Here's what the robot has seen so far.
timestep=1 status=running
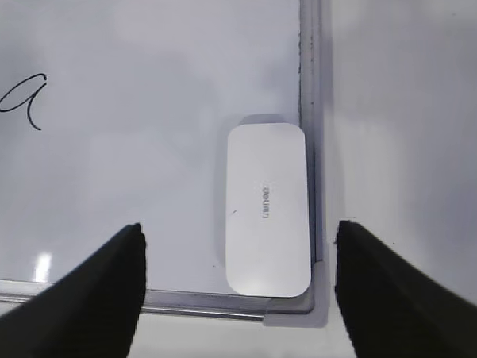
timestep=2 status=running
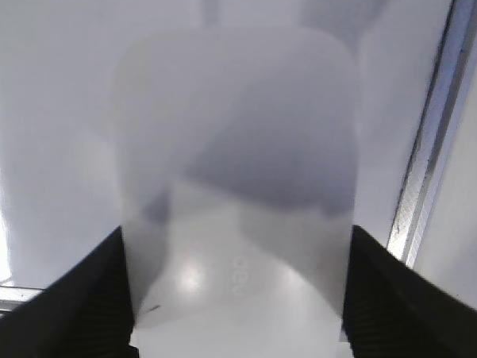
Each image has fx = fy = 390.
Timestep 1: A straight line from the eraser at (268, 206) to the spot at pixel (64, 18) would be two hundred ninety millimetres long.
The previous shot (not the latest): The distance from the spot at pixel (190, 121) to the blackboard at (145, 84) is fifty-nine millimetres.
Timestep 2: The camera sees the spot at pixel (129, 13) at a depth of one hundred eighty-three millimetres.
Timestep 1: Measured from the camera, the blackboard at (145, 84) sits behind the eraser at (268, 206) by seventy-six millimetres.
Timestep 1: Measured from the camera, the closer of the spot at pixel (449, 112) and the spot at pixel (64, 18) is the spot at pixel (449, 112).
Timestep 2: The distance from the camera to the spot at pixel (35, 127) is two hundred five millimetres.
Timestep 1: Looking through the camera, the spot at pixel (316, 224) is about three hundred eight millimetres away.
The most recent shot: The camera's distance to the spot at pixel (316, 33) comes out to one hundred eighty-five millimetres.
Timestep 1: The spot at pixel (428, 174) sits three hundred nineteen millimetres from the camera.
